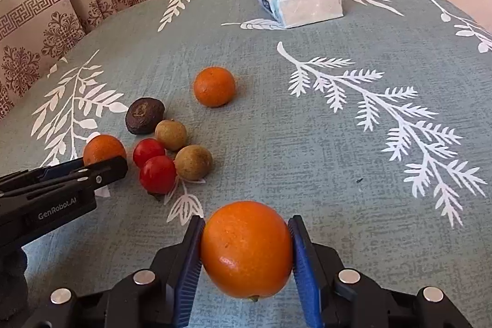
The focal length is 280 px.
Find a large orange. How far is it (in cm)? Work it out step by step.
Position in the image: (215, 87)
Endpoints: (193, 86), (235, 86)
Apparent size = 235 - 193 = 42 px
True size ≈ 4.0 cm
Distance = focal length * true size / apparent size = 280 * 4.0 / 42 = 26.7 cm
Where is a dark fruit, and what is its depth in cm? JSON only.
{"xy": [146, 112], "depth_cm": 25.9}
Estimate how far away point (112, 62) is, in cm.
40.9
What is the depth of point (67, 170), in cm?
20.5
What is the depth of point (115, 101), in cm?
32.6
